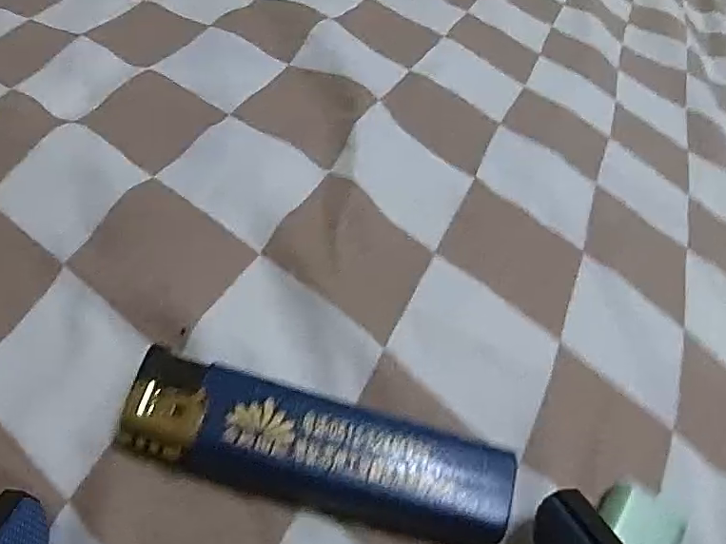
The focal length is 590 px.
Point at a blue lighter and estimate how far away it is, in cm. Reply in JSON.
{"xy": [324, 446], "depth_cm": 11.0}
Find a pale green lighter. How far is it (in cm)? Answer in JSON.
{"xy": [649, 524], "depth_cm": 10.5}
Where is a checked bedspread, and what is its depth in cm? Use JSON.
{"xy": [291, 106], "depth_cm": 17.9}
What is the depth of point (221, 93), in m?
0.18
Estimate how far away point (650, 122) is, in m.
0.21
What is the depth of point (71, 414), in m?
0.12
